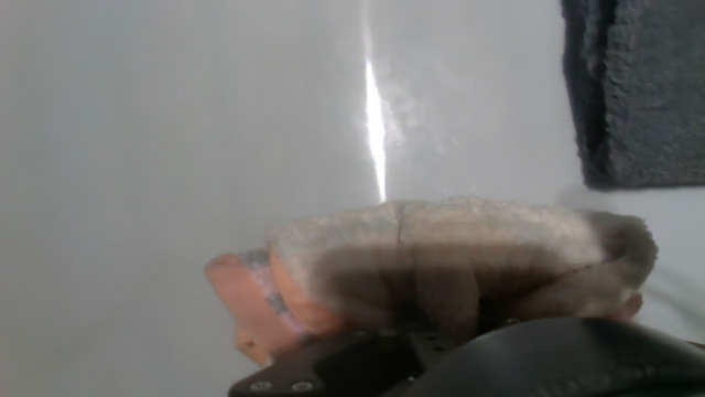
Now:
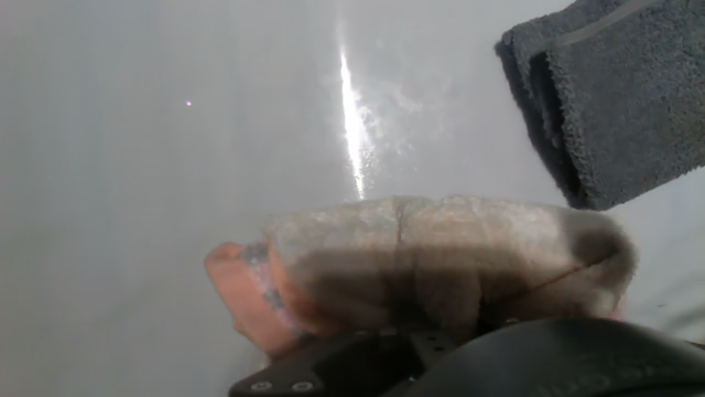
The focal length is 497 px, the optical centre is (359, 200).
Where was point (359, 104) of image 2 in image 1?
[387, 81]
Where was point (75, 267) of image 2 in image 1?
[10, 289]
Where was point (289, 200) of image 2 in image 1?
[289, 208]
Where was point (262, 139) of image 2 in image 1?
[256, 126]
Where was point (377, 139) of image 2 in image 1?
[410, 129]
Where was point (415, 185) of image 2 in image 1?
[461, 193]
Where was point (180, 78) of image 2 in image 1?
[149, 43]
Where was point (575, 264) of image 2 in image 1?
moved
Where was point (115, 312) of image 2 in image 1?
[58, 351]
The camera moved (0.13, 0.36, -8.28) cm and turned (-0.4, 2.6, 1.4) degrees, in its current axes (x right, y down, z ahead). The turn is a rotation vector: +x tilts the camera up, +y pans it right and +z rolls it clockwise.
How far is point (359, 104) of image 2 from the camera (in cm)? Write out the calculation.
Match in image 1: (387, 81)
Lens distortion: small
Without the rotation = (387, 81) rotated by (0.4, -2.6, -1.4) degrees = (361, 77)
Parallax in y = 77 − 104 = -27 px
Pixels from centre = 77 − 200 = -123 px
Depth = (focal length × move down − pixels from centre × move ahead) / parallax = (497 × 0.36 − (-123) × (-8.28)) / (-27) = (178.92 − 1018.44) / (-27) = -839.52 / (-27) = 31.1 cm
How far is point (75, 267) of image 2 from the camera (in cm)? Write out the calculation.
Match in image 1: (10, 289)
Lens distortion: small
Without the rotation = (10, 289) rotated by (0.4, -2.6, -1.4) degrees = (-22, 297)
Parallax in x = -22 − 75 = -97 px
Pixels from centre = -22 − 359 = -381 px
Depth = (focal length × move right − pixels from centre × move ahead) / parallax = (497 × 0.13 − (-381) × (-8.28)) / (-97) = (64.61 − 3154.68) / (-97) = -3090.07 / (-97) = 31.9 cm
